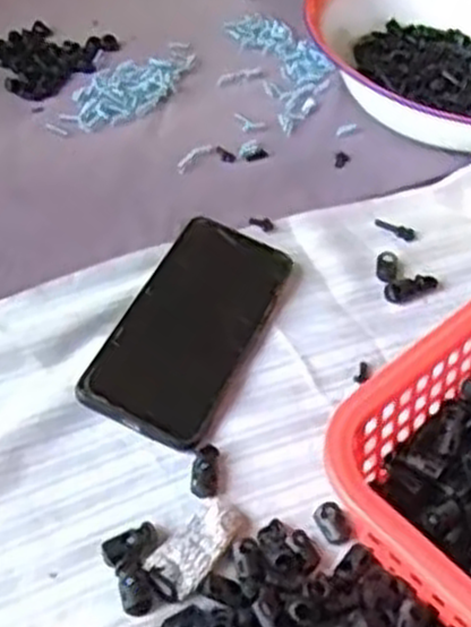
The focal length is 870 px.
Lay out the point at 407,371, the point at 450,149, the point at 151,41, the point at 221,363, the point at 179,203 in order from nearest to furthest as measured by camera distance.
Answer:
1. the point at 407,371
2. the point at 221,363
3. the point at 179,203
4. the point at 450,149
5. the point at 151,41

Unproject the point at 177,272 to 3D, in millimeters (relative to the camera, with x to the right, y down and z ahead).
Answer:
(-36, -26, 541)

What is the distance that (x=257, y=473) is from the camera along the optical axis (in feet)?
1.565

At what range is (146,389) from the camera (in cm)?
49.1

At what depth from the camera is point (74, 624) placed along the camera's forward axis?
416 millimetres

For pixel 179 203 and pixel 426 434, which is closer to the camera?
pixel 426 434

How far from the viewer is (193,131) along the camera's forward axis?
64.9 centimetres

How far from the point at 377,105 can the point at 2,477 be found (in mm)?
406

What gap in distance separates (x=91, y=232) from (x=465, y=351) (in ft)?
0.825

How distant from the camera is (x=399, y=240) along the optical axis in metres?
0.599

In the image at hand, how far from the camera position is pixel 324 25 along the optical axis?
0.695 metres

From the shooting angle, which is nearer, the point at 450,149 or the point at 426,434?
the point at 426,434

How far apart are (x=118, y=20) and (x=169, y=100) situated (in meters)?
0.119

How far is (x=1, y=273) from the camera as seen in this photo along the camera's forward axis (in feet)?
1.765

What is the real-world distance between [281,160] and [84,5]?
0.248m

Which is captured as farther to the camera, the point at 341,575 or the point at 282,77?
the point at 282,77

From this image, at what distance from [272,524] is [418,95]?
0.386m

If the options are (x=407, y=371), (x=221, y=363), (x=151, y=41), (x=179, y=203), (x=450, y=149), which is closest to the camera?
(x=407, y=371)

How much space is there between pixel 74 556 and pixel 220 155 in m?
0.315

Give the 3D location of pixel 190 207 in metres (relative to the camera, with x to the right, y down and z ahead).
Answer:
(-0.031, -0.073, 0.597)

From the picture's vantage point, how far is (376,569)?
437 millimetres

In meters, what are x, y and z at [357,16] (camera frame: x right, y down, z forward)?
(0.102, -0.248, 0.716)

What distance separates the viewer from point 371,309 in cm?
55.9
